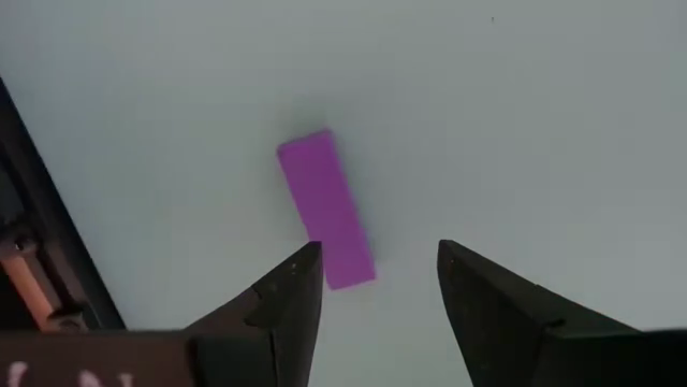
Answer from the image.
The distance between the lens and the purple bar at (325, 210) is 0.156 m.
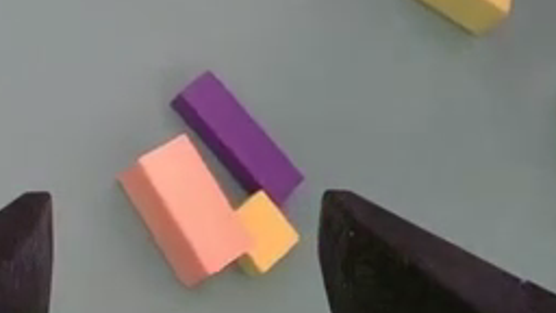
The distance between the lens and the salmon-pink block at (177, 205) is 0.315 m.
